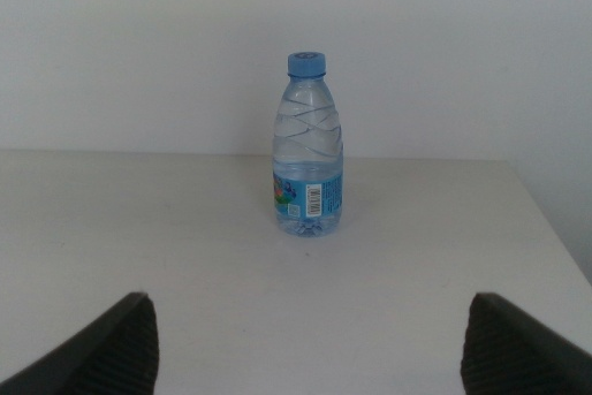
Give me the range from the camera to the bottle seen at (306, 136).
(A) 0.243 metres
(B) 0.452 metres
B
